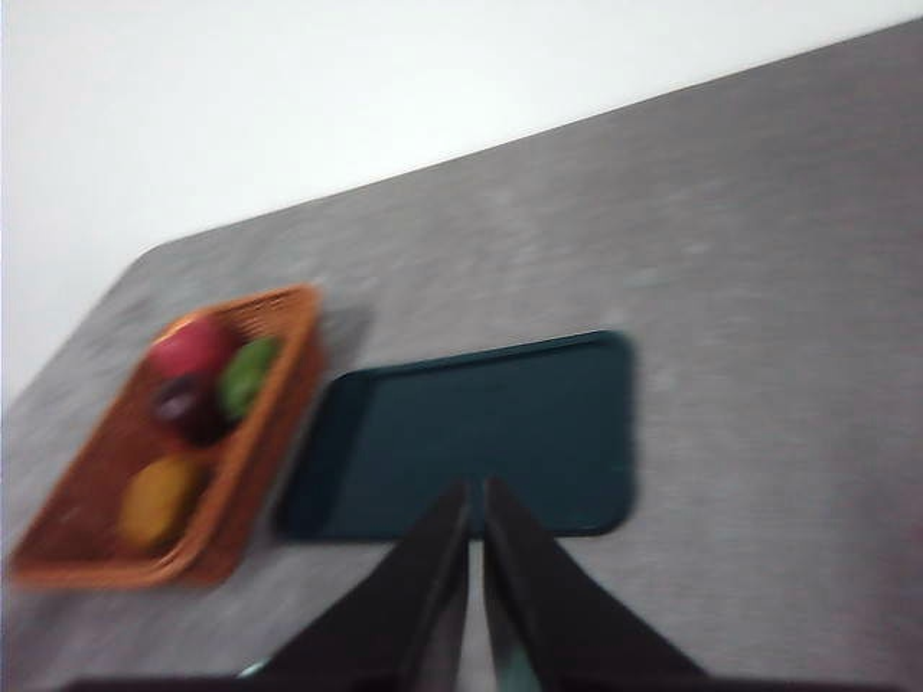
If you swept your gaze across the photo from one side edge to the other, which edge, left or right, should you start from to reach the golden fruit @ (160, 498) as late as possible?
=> right
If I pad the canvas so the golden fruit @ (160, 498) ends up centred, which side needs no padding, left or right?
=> right
